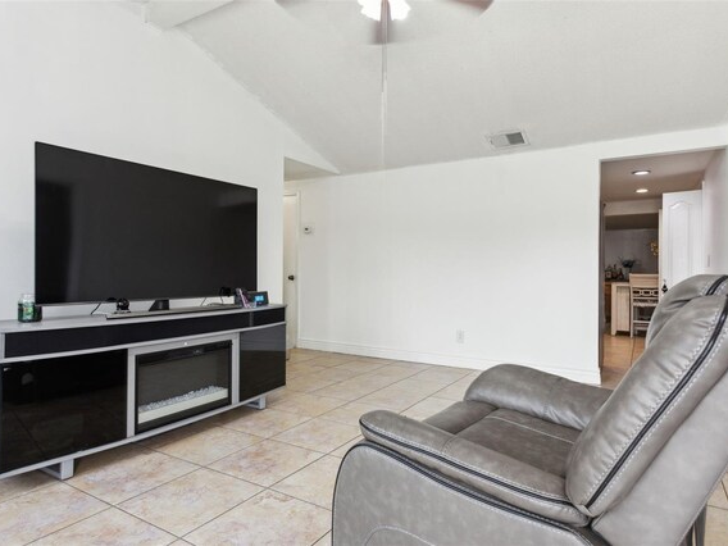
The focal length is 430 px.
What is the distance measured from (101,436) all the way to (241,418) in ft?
3.07

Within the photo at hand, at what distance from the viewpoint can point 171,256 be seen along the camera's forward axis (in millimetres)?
2779

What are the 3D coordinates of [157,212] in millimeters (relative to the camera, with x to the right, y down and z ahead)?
(-1270, -374, 2695)

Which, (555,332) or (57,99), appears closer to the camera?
(57,99)

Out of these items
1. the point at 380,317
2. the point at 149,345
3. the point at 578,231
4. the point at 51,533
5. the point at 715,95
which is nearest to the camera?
the point at 51,533

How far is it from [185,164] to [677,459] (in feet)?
11.6

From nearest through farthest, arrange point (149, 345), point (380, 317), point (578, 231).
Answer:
1. point (149, 345)
2. point (578, 231)
3. point (380, 317)

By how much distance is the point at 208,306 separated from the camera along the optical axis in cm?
299

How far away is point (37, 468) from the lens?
2020mm

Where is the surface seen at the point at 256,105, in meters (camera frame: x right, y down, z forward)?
(-1.00, -1.57, 4.07)

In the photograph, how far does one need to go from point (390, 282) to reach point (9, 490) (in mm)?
3642

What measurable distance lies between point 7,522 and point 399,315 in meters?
3.68

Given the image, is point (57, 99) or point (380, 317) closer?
point (57, 99)

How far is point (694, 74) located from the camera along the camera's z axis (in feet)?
9.40

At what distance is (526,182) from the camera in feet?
13.7

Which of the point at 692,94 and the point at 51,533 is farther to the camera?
the point at 692,94

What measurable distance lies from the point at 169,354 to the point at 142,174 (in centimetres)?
108

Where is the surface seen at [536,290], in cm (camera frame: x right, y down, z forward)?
(167, 17, 412)

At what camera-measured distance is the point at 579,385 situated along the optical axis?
5.79ft

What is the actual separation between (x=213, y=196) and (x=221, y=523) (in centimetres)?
206

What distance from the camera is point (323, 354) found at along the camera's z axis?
17.0 feet

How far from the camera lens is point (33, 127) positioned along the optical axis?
2.61 metres

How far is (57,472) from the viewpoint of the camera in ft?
7.02
